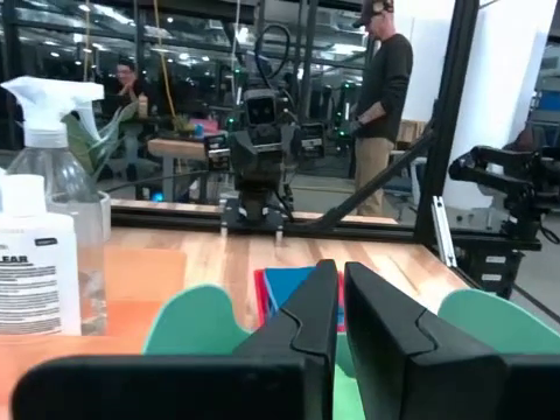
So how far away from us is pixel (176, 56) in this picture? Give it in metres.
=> 4.315 m from the camera.
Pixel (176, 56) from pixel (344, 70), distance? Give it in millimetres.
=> Best guess: 1884 mm.
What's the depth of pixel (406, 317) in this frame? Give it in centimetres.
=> That's 6.9 cm.
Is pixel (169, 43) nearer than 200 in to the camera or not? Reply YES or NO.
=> YES.
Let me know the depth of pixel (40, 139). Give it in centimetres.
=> Close to 35.0 cm.
